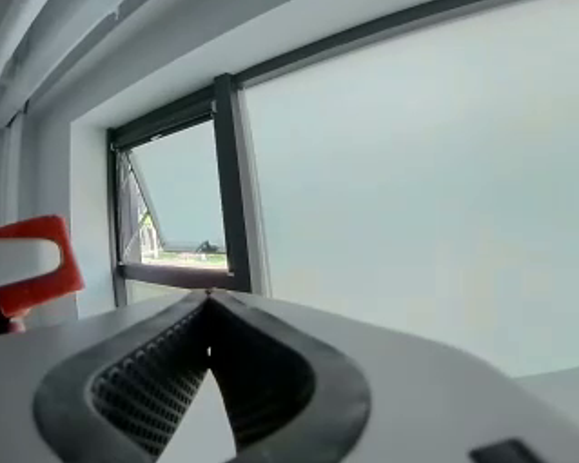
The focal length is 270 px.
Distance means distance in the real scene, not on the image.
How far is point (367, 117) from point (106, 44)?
1170mm

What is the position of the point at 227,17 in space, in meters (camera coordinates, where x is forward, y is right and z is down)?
(0.682, -0.161, -0.672)

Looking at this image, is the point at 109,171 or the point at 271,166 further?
the point at 109,171

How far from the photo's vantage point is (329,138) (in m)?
0.997

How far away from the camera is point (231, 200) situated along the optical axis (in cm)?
106.6

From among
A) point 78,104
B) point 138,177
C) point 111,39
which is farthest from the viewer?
point 138,177

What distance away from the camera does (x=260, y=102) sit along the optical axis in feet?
3.488

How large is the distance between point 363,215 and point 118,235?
4.309 ft

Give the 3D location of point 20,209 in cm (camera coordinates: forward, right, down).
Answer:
(135.7, -185.1, -2.8)

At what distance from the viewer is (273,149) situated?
108.0 cm

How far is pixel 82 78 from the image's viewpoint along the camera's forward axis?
1031 mm

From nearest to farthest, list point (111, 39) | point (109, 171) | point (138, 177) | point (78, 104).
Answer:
1. point (111, 39)
2. point (78, 104)
3. point (109, 171)
4. point (138, 177)

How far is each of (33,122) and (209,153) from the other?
1524 mm

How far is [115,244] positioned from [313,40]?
1480mm

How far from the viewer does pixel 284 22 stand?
2.332 feet

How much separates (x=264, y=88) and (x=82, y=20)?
0.791 m

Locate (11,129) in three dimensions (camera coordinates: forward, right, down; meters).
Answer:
(1.161, -1.875, -0.590)

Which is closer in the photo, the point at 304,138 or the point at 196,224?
the point at 304,138

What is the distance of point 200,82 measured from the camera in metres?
1.011

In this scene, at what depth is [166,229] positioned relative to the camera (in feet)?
5.339

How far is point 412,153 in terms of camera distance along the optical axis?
0.911 meters

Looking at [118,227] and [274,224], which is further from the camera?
[118,227]

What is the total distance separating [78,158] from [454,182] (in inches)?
68.46
